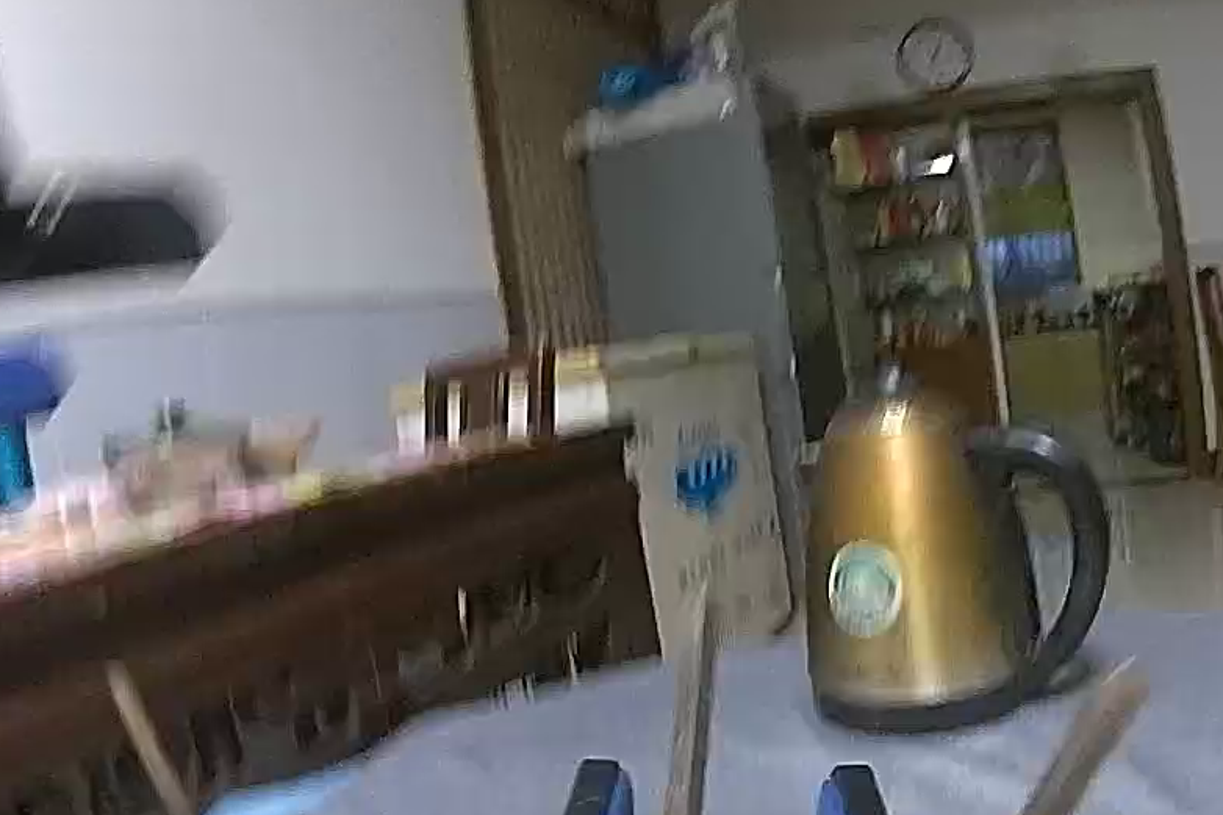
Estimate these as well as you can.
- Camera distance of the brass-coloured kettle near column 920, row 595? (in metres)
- Estimated at 0.581 metres.
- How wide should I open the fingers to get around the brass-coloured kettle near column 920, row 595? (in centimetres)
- 19.4 centimetres, roughly.
